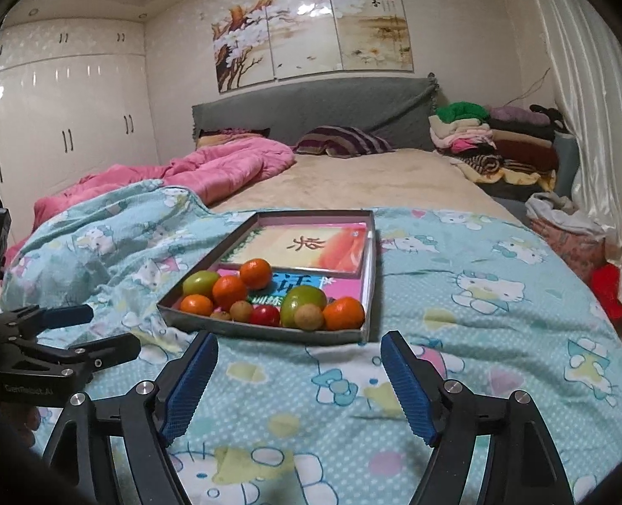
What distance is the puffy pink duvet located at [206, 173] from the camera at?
0.768 m
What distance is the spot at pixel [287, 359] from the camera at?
0.209 m
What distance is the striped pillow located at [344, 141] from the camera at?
1.436 m
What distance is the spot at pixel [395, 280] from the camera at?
0.303 m
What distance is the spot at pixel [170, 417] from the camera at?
0.057 m
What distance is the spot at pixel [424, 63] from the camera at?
1.571 m
